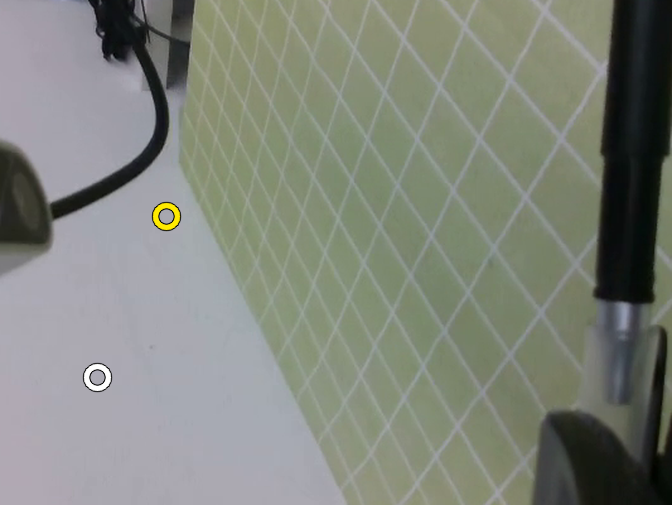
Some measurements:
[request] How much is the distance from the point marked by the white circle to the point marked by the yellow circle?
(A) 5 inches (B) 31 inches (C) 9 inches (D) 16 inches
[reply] (C) 9 inches
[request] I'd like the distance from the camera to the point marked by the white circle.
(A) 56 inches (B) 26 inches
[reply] (B) 26 inches
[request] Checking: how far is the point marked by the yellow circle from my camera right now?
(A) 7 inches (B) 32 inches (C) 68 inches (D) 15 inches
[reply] (B) 32 inches
